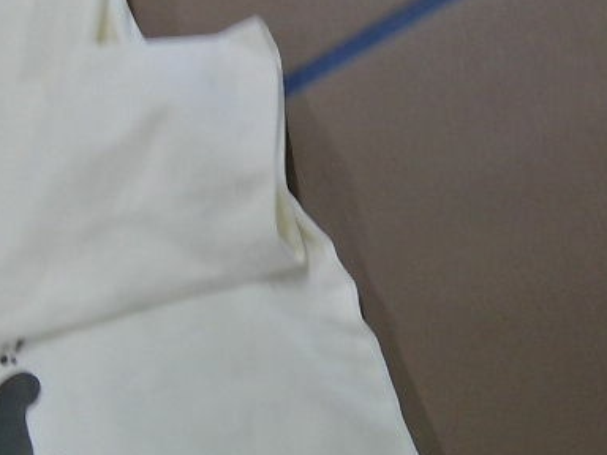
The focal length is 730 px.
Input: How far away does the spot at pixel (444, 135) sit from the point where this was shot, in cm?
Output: 29.0 centimeters.
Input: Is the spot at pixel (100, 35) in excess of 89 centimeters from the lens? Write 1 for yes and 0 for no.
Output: 0
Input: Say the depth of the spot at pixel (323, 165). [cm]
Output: I'd say 30.6 centimeters.
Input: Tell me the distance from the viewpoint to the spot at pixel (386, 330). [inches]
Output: The depth is 11.1 inches.
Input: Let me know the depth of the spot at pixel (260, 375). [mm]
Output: 293 millimeters or so.
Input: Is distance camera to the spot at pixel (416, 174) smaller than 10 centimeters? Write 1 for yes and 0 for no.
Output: 0
